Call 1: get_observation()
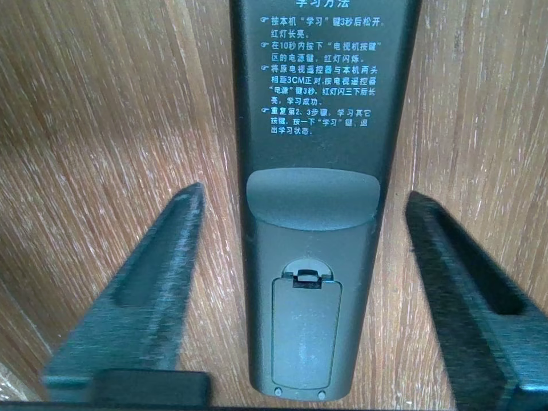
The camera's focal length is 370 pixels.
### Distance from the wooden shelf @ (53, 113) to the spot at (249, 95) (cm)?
7.8

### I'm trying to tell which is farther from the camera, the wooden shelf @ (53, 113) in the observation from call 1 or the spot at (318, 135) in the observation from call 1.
wooden shelf @ (53, 113) in the observation from call 1

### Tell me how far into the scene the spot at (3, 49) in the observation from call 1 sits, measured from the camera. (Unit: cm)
11.6

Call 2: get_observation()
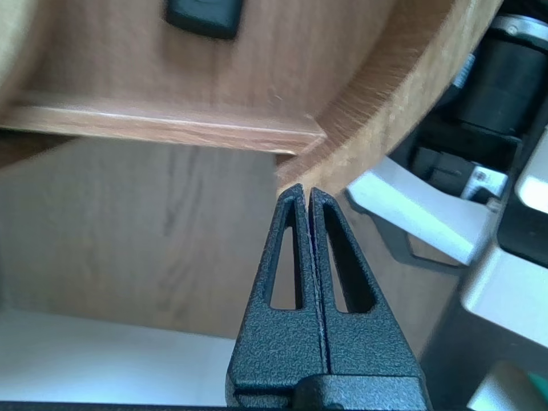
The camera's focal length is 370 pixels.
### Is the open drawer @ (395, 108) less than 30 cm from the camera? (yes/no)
Yes

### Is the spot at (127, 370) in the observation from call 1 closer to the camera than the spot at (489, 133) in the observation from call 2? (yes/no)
Yes

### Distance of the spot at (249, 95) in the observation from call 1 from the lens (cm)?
8.9

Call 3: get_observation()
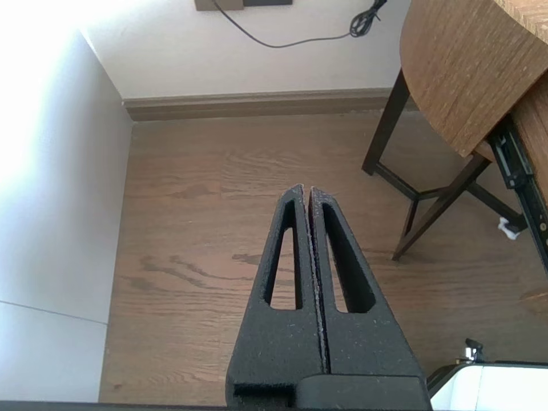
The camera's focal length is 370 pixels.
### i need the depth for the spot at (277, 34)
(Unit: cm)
79.4

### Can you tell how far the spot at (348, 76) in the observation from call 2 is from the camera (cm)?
27.0

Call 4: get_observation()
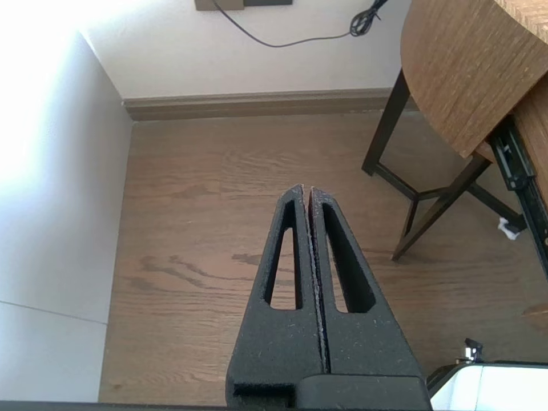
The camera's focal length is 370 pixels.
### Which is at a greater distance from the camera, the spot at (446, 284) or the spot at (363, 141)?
spot at (363, 141)

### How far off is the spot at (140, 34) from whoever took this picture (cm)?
78.1

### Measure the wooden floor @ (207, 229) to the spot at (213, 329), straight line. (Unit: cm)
24.3

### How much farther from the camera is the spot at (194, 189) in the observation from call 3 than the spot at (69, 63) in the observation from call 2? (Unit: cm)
72.2

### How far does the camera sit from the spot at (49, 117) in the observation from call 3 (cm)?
64.8

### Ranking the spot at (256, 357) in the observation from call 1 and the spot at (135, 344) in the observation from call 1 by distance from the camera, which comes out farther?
spot at (256, 357) in the observation from call 1

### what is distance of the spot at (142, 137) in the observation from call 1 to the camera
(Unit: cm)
12.9

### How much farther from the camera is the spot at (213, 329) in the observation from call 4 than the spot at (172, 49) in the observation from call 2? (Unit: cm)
59.6

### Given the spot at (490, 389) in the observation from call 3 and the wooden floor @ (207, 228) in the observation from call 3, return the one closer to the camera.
spot at (490, 389) in the observation from call 3

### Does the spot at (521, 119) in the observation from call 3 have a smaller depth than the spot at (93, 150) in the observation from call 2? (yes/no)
Yes

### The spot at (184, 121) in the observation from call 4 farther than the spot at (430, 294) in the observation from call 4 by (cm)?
19.6

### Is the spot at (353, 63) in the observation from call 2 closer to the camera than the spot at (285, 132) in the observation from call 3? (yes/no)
Yes

